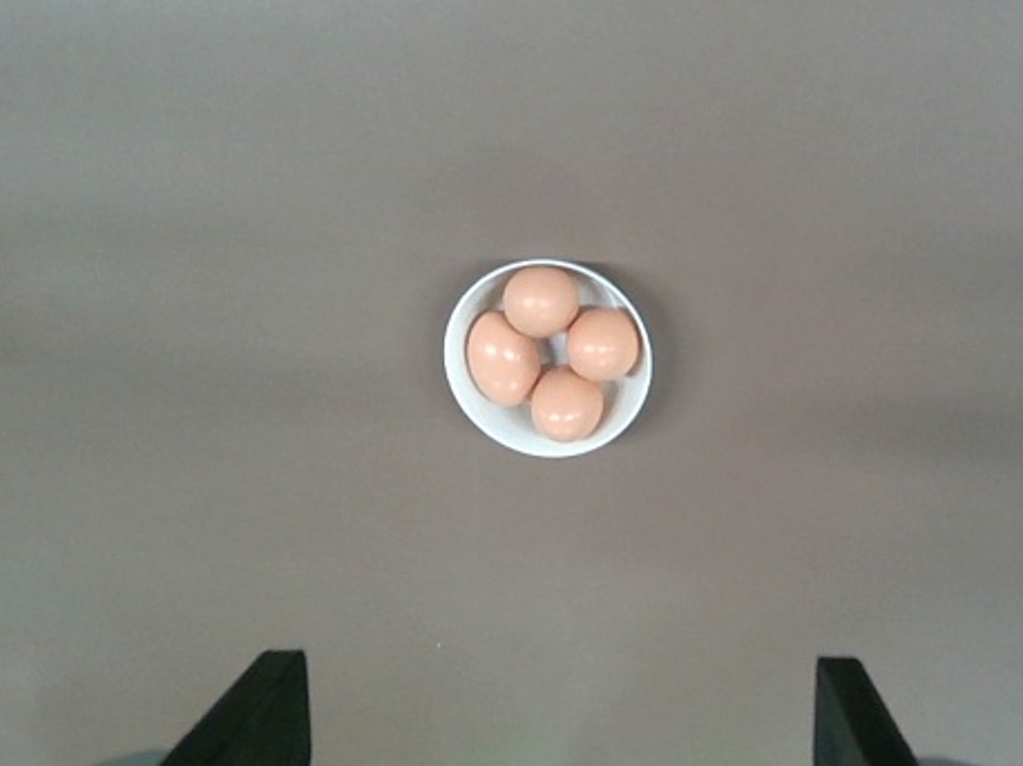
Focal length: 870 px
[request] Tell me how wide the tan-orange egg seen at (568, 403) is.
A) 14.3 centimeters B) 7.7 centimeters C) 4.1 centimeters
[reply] C
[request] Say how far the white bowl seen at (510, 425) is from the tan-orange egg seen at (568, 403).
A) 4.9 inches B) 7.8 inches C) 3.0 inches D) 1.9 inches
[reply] D
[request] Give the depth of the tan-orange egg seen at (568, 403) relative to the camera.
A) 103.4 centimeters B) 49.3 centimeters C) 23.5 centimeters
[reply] B
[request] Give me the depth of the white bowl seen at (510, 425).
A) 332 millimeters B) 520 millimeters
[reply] B
